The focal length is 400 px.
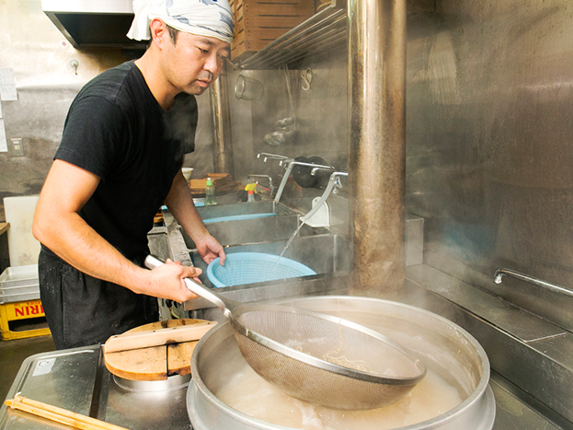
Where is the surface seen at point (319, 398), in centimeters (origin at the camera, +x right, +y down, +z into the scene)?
(6, 34, 75)

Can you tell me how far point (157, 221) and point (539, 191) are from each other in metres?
2.85

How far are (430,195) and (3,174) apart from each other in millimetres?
4628

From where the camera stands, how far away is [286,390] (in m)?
0.80

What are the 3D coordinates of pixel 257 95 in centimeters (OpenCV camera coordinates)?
(-29, -120, 406)

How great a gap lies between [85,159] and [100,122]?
14 cm

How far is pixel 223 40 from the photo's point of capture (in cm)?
132

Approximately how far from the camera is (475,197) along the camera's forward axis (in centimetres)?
147

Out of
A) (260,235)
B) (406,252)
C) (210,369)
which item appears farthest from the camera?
(260,235)

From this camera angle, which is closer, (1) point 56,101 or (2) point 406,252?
(2) point 406,252

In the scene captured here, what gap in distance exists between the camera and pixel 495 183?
1.38 m

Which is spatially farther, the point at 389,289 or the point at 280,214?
the point at 280,214

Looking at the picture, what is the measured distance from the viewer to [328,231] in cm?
230

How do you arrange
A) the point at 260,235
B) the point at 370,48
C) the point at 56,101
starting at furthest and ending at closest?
the point at 56,101, the point at 260,235, the point at 370,48

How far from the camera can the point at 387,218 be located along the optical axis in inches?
47.5

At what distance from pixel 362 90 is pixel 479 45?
57 cm

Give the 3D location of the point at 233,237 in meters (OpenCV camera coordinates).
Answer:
(-0.37, 0.15, 2.79)

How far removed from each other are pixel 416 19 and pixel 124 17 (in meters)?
2.64

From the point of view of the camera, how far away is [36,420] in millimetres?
831

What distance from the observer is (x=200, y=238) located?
1813mm

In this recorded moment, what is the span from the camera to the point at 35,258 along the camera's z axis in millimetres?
4357

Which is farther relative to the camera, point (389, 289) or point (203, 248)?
point (203, 248)

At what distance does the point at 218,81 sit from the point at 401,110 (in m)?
3.97
